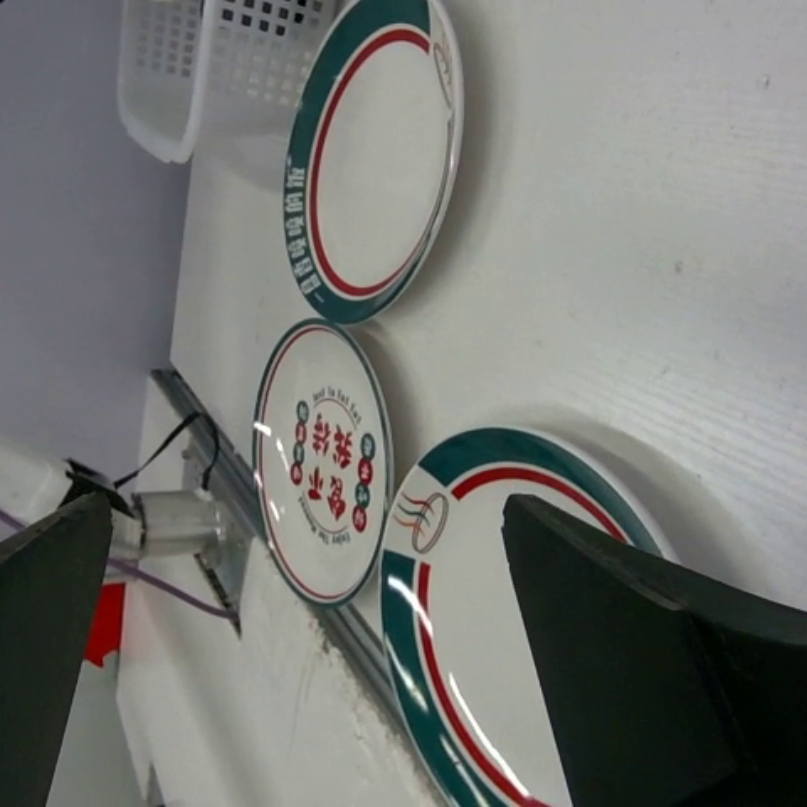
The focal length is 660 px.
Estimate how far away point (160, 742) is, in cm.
88.2
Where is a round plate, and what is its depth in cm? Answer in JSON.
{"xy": [321, 437], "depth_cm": 47.9}
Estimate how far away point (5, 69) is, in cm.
68.4
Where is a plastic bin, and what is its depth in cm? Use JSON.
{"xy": [212, 68], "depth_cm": 42.2}
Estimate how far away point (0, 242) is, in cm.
75.3
